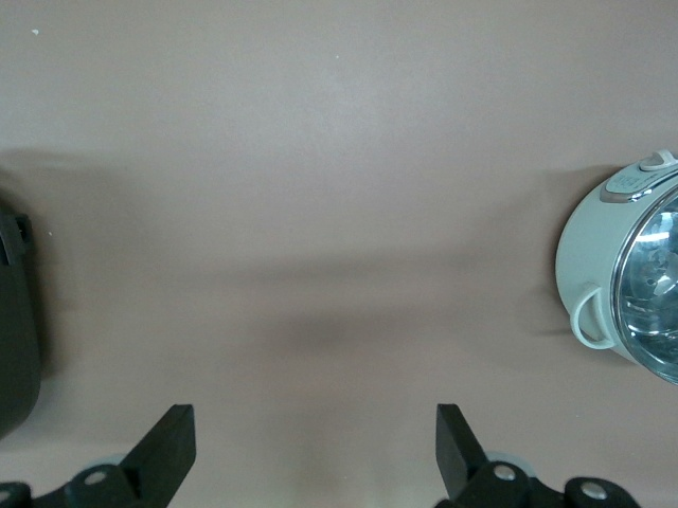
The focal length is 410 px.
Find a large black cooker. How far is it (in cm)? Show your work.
Position in the image: (16, 319)
Edges: (20, 216), (20, 423)
Apparent span = 423 - 216 = 207 px
Real span ≈ 26.1 cm
Depth = focal length * real span / apparent span = 410 * 26.1 / 207 = 51.7 cm
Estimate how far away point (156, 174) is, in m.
0.513
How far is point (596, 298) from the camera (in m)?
0.416
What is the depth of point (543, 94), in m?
0.496
